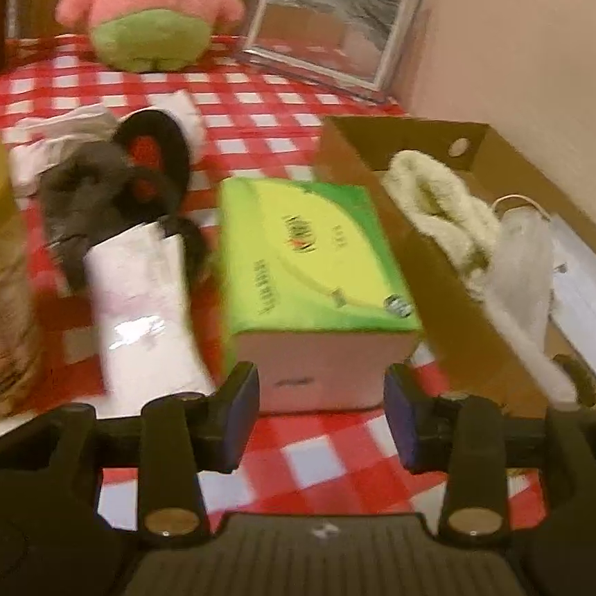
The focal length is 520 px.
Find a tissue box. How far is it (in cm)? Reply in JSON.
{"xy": [316, 299], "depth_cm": 25.2}
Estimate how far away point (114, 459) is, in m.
0.09
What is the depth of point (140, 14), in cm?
52.6
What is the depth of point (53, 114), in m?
0.48
